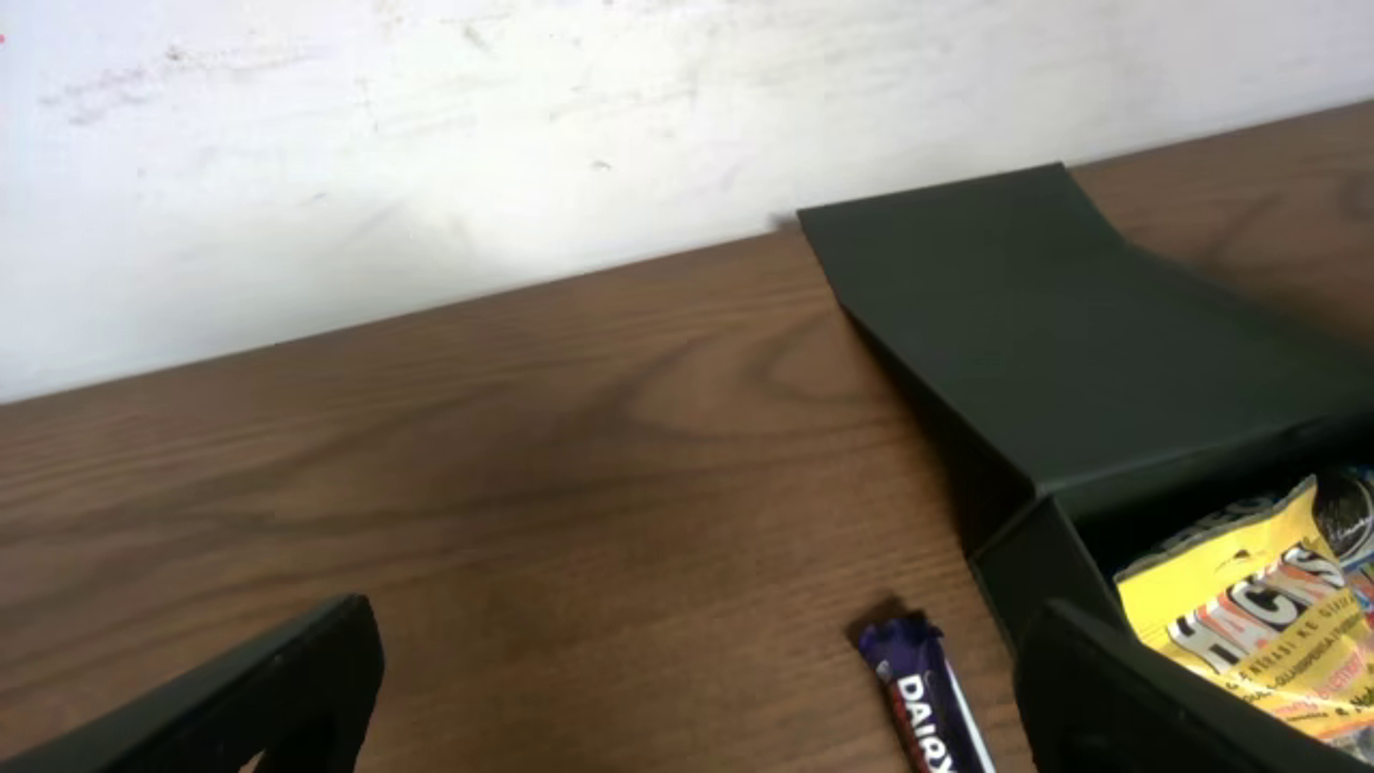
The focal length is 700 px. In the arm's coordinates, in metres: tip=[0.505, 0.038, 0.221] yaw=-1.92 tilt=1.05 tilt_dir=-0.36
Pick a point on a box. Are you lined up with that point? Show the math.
Box: at (1123, 396)
Spot straight below the gripper: below the image
Error right in the image ≈ 0.200 m
Error up in the image ≈ 0.148 m
Image right, in the arm's axes = (cos(yaw), sin(yaw)) = (cos(-1.92), sin(-1.92)) = (-0.342, -0.940)
Image up, in the arm's axes = (-sin(yaw), cos(yaw)) = (0.940, -0.342)
Move = error right · image right + error up · image up = 0.200 · (-0.342, -0.940) + 0.148 · (0.940, -0.342) = (0.071, -0.239) m
New position = tip + move = (0.505, 0.038) + (0.071, -0.239) = (0.576, -0.201) m
Distance to move = √(0.071² + (-0.239)²) = 0.249 m
Lined up (within 0.02 m)? 0.249 ≥ 0.02, so no
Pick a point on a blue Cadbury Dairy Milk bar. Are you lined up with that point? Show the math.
Blue Cadbury Dairy Milk bar: at (898, 643)
Spot straight below the gripper: below the image
Error right in the image ≈ 0.094 m
Error up in the image ≈ 0.050 m
Image right, in the arm's axes = (cos(yaw), sin(yaw)) = (cos(-1.92), sin(-1.92)) = (-0.342, -0.940)
Image up, in the arm's axes = (-sin(yaw), cos(yaw)) = (0.940, -0.342)
Move = error right · image right + error up · image up = 0.094 · (-0.342, -0.940) + 0.050 · (0.940, -0.342) = (0.015, -0.105) m
New position = tip + move = (0.505, 0.038) + (0.015, -0.105) = (0.520, -0.067) m
Distance to move = √(0.015² + (-0.105)²) = 0.106 m
Lined up (within 0.02 m)? 0.106 ≥ 0.02, so no
